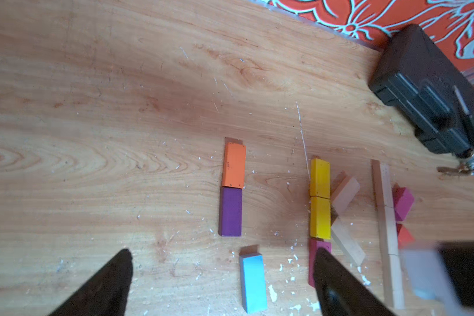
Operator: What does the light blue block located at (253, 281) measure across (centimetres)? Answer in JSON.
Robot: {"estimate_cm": 3.3}
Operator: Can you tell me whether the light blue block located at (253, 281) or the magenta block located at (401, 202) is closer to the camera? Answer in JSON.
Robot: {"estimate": "light blue block"}
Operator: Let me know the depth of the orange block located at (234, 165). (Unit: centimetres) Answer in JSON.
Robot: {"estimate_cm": 28.5}
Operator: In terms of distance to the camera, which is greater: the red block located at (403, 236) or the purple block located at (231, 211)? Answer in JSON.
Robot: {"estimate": "red block"}
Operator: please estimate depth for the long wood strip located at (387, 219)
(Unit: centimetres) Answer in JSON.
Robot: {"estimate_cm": 35.6}
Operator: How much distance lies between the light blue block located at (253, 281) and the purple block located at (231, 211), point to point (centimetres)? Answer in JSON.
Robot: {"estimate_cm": 8.7}
